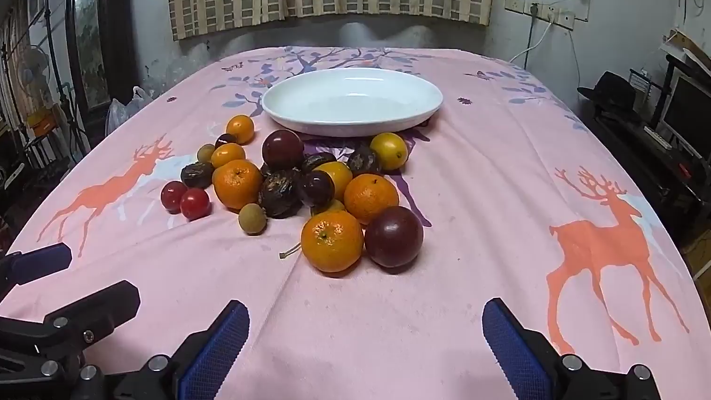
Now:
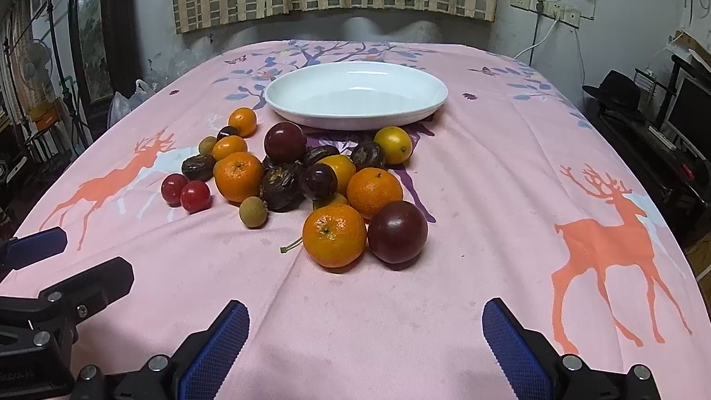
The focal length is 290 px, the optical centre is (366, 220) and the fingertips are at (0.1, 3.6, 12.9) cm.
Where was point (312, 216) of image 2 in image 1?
[310, 222]
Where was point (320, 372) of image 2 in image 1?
[322, 375]
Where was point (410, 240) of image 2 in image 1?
[406, 244]
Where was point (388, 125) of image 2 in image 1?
[383, 132]
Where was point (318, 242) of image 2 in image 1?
[317, 247]
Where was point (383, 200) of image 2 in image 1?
[379, 205]
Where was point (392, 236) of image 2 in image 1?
[389, 241]
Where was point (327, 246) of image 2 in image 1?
[326, 251]
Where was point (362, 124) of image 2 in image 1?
[359, 130]
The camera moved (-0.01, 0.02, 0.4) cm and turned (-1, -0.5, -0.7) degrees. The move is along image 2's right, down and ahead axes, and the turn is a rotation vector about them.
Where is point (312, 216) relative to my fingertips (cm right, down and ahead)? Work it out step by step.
Match in image 1: (310, 222)
Lens distortion: small
Without the rotation = (310, 222) rotated by (1, 0.5, 0.7) degrees = (313, 216)
Parallax in x = 313 - 312 = 1 px, too small to triangulate
Depth by eye: about 19.4 cm
Right of the camera = (x - centre x) * depth / focal length = (312 - 366) * 19.4 / 290 = -3.6 cm
Down from the camera = (y - centre y) * depth / focal length = (216 - 220) * 19.4 / 290 = -0.3 cm
Offset = (right, down, depth) - fingertips = (-3.6, -0.3, 19.4) - (0.1, 3.6, 12.9) = (-3.7, -3.9, 6.5) cm
Between the fingers? no
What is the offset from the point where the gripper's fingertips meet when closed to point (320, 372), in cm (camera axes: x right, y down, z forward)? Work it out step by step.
Match in image 1: (322, 375)
Lens distortion: too large to triangulate
Depth by eye: about 14.4 cm
Right of the camera: about -2.5 cm
Down from the camera: about 8.4 cm
Offset = (right, down, depth) - fingertips = (-2.5, 8.4, 14.4) - (0.1, 3.6, 12.9) = (-2.6, 4.8, 1.5) cm
Between the fingers? no
